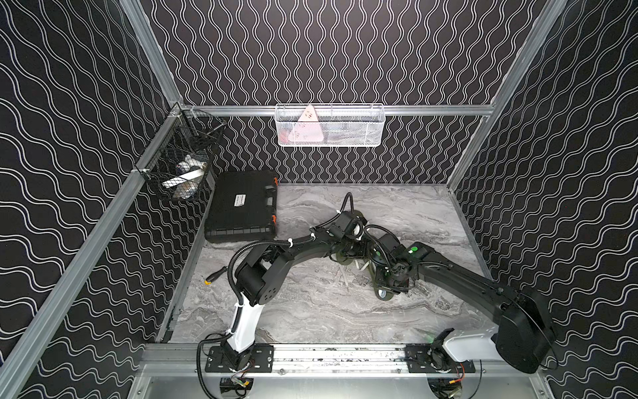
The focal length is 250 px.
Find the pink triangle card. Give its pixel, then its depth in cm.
(300, 131), 89.7 cm
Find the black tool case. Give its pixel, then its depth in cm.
(243, 206), 105.4 cm
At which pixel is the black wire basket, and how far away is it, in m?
(178, 164), 0.856 m
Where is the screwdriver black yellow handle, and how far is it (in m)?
(213, 276), 0.915 m
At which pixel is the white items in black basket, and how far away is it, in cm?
(189, 172), 76.1 cm
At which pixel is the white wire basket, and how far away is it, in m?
(348, 128), 0.966 m
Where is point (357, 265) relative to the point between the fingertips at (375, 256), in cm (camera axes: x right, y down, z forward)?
-5.7, 4.3, 5.5
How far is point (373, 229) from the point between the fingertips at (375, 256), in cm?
12.1
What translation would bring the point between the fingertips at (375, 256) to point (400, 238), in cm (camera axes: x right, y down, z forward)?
13.6, -4.8, 14.4
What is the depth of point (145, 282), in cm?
77.5
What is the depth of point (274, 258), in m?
0.573
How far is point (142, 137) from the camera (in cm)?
76.6
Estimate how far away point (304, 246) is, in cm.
61.3
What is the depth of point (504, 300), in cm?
44.6
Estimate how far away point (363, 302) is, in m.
0.872
